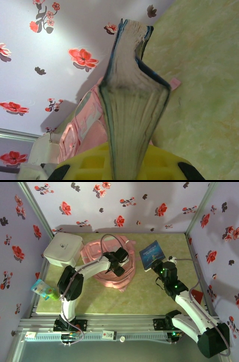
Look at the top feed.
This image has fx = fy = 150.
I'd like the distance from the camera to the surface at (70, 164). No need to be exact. 6 cm.
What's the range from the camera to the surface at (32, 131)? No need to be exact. 82 cm.
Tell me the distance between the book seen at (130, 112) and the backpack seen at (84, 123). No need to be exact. 43 cm.
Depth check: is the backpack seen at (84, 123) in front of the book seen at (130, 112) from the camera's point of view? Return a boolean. False
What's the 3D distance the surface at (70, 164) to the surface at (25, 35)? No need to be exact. 53 cm.
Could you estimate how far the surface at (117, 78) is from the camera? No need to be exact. 6 cm.
